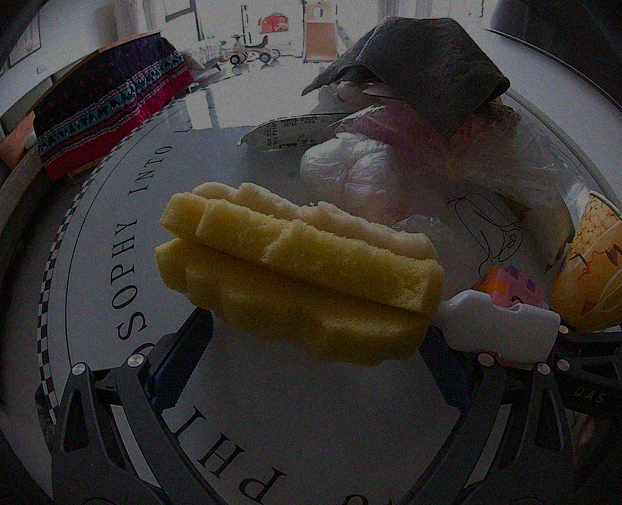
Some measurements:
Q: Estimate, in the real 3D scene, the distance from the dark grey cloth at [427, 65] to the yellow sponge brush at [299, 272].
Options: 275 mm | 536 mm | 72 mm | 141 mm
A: 141 mm
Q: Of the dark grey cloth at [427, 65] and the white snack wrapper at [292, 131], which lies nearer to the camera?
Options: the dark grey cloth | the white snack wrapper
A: the dark grey cloth
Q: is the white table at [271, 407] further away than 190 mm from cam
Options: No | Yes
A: No
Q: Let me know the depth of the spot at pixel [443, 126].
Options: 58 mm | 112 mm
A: 112 mm
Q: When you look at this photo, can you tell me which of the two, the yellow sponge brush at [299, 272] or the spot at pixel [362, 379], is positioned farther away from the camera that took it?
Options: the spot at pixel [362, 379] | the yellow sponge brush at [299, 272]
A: the spot at pixel [362, 379]
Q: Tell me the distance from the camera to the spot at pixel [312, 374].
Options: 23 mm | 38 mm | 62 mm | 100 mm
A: 100 mm
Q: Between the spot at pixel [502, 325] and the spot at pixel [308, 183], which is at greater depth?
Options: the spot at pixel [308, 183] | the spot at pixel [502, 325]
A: the spot at pixel [308, 183]
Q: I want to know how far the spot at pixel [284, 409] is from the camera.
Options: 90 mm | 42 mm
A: 90 mm
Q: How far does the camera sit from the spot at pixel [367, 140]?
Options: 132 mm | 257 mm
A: 132 mm
